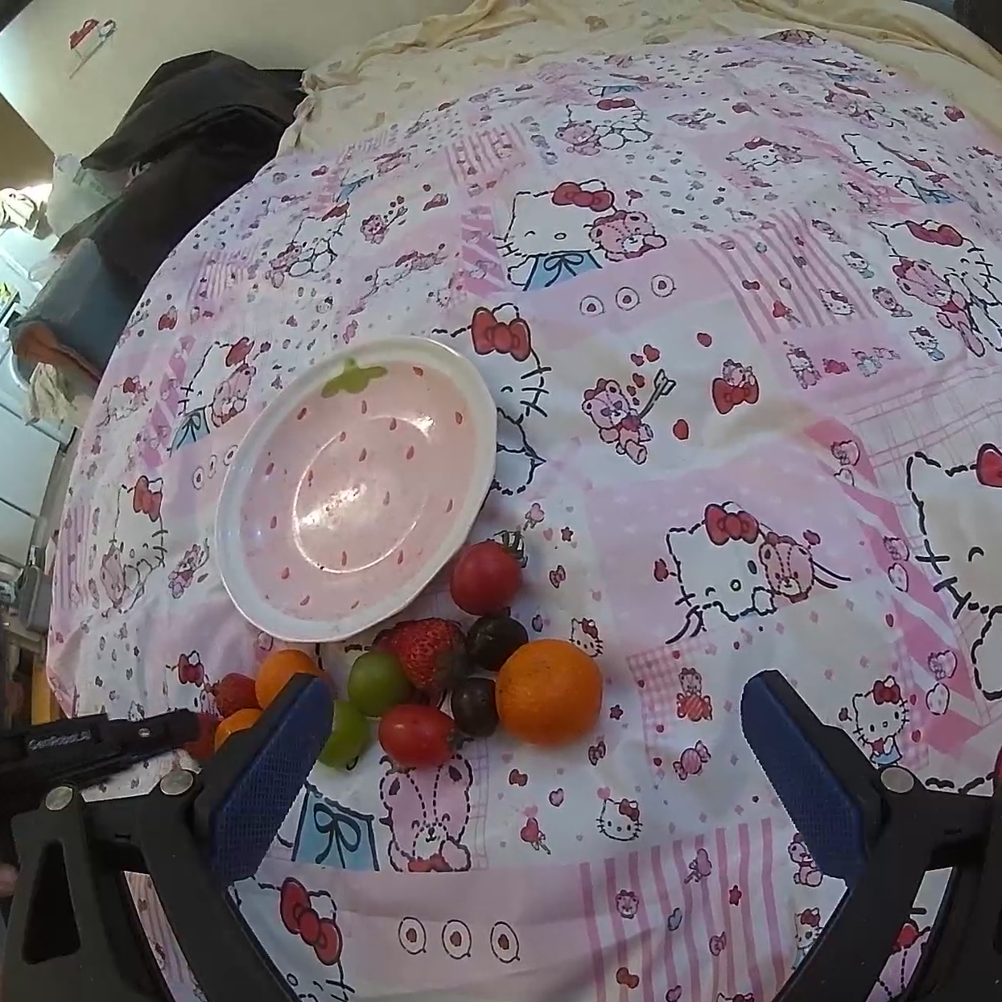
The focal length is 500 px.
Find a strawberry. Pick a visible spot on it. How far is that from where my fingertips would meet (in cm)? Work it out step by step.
Where the fingertips would meet: pixel (542, 672), depth ≈ 12.9 cm
Strawberry: pixel (430, 645), depth ≈ 20.7 cm
Forward = object depth − fingertip depth = 20.7 − 12.9 = 7.8 cm
Right of the fingertips ≈ -4.7 cm
Down from the fingertips ≈ 1.1 cm
Total distance = √(forward² + right² + down²) = √(7.8² + (-4.7)² + 1.1²) = 9.2 cm
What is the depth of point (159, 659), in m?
0.261
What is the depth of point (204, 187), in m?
0.624
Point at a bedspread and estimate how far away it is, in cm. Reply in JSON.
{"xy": [841, 408], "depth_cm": 20.1}
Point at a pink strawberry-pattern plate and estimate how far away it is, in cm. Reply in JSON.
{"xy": [358, 481], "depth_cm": 29.2}
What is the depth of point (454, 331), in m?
0.294
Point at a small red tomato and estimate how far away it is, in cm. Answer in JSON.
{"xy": [417, 736], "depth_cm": 18.8}
